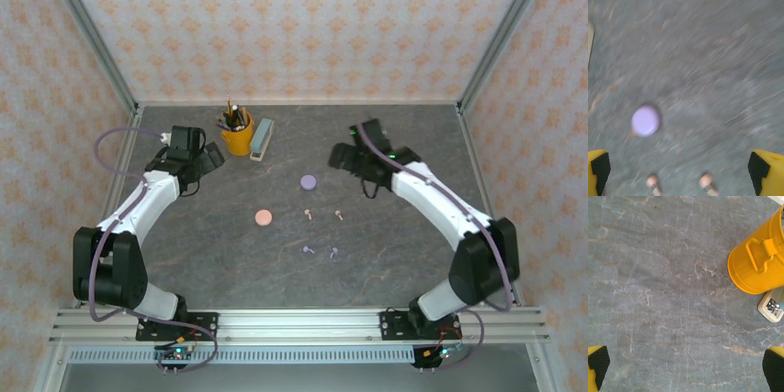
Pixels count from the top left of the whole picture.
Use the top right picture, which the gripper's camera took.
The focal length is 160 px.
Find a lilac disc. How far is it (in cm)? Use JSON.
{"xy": [645, 120], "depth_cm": 26.3}
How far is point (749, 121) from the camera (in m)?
0.234
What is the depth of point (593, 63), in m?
0.345
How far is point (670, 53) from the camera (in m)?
0.290
